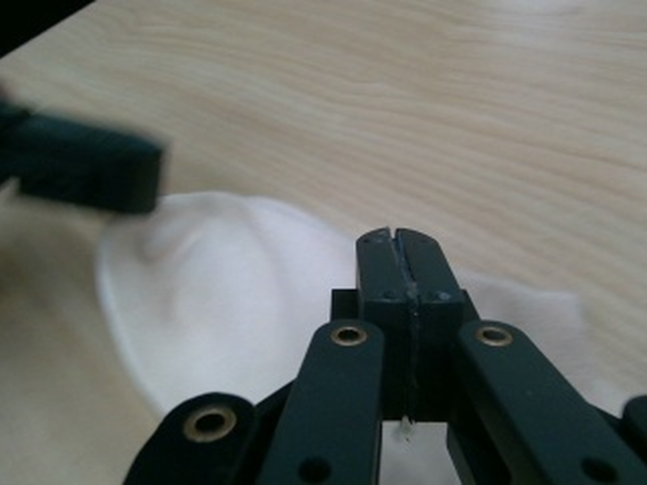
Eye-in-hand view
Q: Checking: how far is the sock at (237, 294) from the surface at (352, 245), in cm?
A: 4.7
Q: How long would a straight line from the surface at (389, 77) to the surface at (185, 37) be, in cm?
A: 16.6
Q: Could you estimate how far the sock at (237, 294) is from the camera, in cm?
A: 16.8
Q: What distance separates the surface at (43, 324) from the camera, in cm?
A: 18.6
